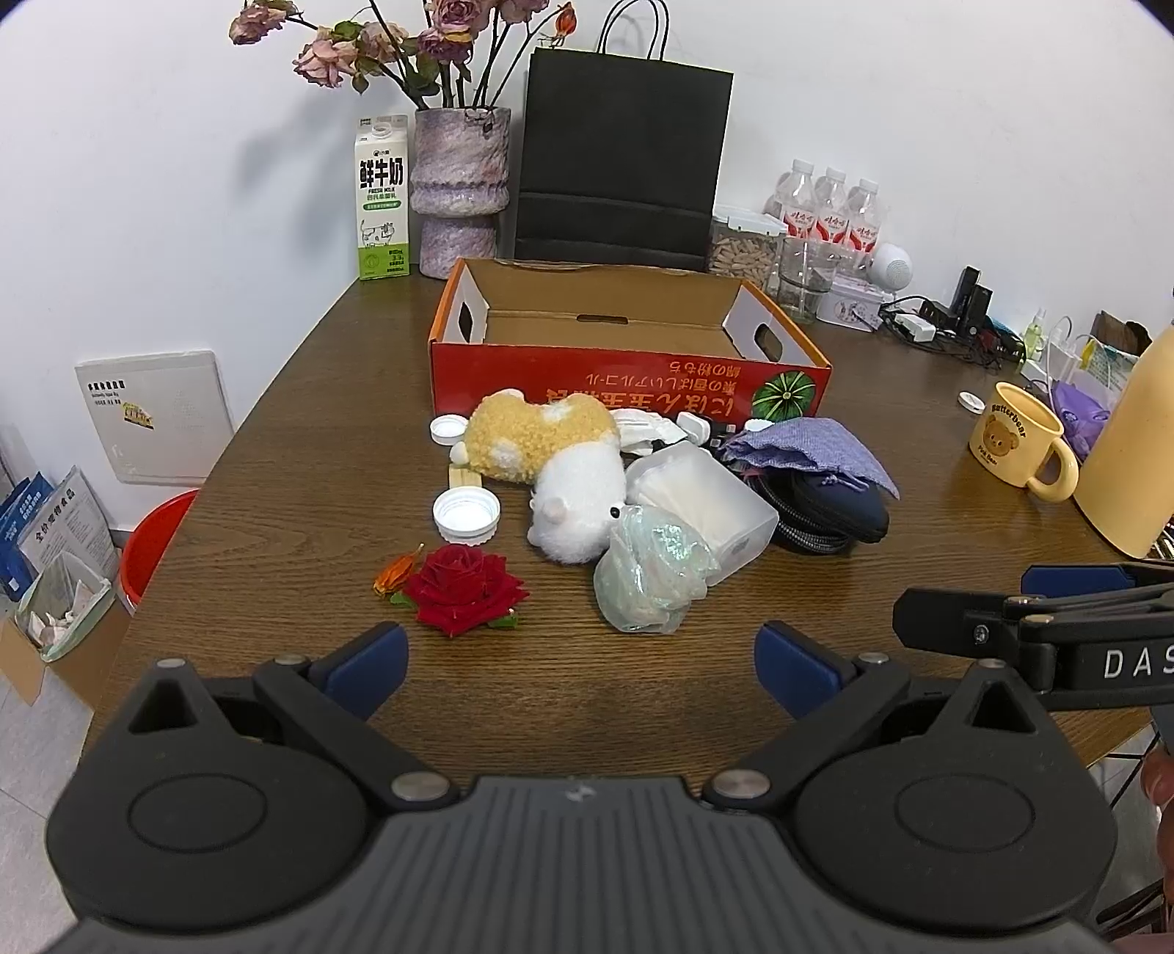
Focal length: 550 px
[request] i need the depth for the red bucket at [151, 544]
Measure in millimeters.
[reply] 905 mm.
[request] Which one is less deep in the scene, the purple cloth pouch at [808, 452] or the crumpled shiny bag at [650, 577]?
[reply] The crumpled shiny bag.
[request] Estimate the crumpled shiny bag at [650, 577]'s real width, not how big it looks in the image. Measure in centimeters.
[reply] 5.6 cm.
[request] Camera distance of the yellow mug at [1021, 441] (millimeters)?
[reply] 428 mm.
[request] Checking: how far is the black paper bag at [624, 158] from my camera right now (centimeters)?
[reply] 60.3 cm.
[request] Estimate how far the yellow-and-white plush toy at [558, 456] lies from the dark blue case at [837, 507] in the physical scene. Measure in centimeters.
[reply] 17.7 cm.
